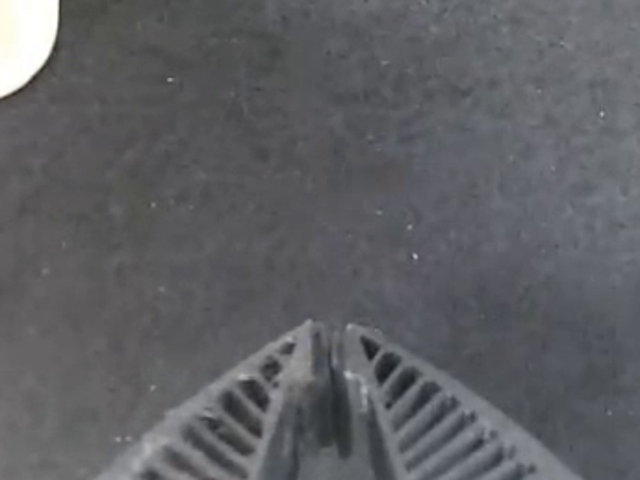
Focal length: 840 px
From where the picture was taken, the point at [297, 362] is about 12 centimeters away.
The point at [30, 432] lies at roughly 17 centimeters from the camera.
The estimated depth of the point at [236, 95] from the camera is 19 centimeters.
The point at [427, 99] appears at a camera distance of 18 centimeters.
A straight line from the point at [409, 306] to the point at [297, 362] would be 5 centimeters long.
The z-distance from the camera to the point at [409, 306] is 17 centimeters.
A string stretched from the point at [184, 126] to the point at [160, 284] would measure 3 centimeters.
